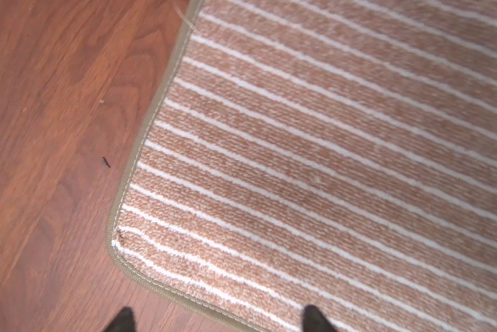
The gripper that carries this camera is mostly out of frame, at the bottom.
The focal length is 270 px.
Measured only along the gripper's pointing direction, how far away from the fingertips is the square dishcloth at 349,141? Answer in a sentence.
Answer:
The along-axis distance from the fingertips to the square dishcloth at 349,141 works out to 0.091 m.
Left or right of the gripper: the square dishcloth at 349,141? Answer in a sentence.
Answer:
Compared with the jaws, the square dishcloth at 349,141 is off to the right.
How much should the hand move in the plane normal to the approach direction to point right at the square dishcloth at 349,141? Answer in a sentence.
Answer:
The sideways and vertical offset from the gripper's axis to the square dishcloth at 349,141 is 0.073 m right and 0.031 m up.
